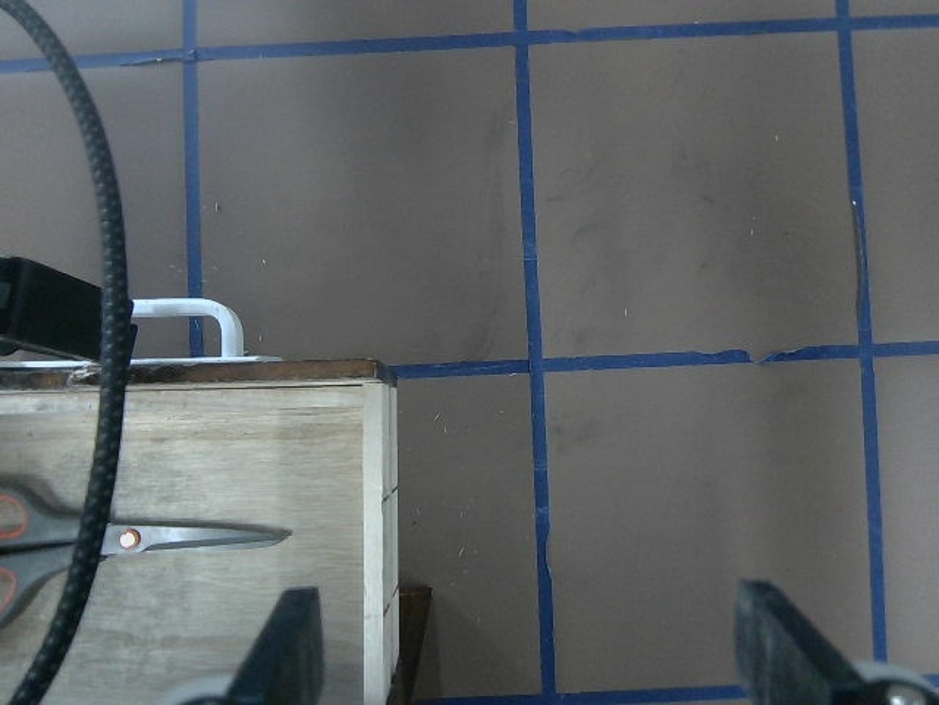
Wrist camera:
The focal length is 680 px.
jaw tips to the handle @ [27, 569] forward along the gripper's axis (mm): 186
the handle @ [27, 569] lateral side relative to the gripper: left
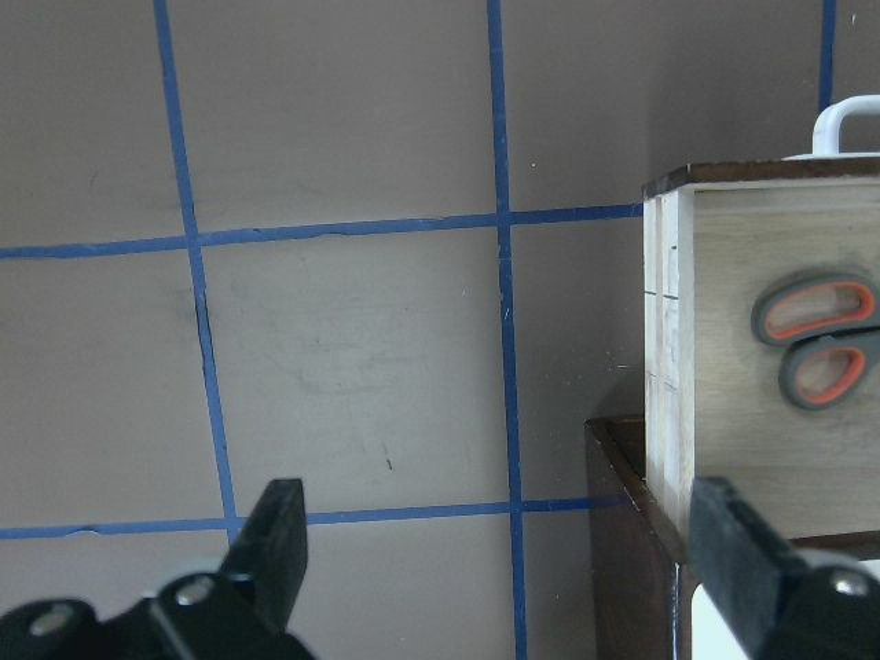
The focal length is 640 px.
jaw tips to the handle @ [827, 131] forward along the gripper's axis (mm): 204
the handle @ [827, 131] lateral side relative to the gripper: right
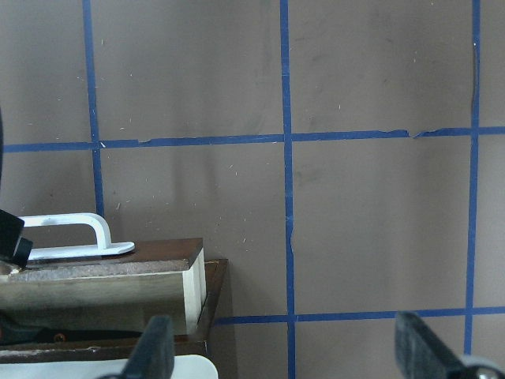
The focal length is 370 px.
jaw tips to the handle forward along the gripper's axis (mm): 187
the handle lateral side relative to the gripper: left
